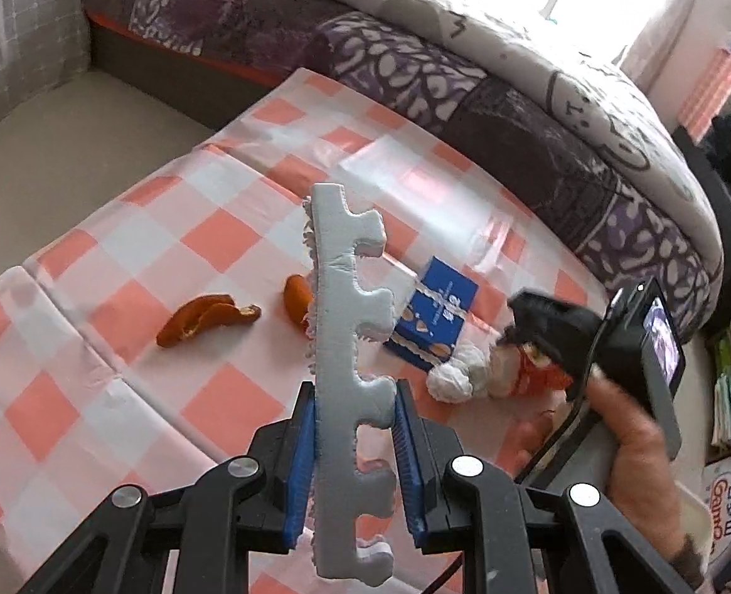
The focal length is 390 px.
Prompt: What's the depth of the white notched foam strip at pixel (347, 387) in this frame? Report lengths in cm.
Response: Approx. 11.5 cm.

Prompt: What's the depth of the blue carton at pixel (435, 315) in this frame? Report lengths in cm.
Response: Approx. 34.4 cm.

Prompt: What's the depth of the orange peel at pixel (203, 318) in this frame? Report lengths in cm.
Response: Approx. 28.1 cm.

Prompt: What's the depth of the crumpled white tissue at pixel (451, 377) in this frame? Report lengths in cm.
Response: Approx. 29.5 cm.

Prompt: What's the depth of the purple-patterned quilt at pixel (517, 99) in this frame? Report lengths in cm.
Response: Approx. 52.6 cm.

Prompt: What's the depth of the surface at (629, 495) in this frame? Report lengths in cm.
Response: Approx. 13.6 cm.

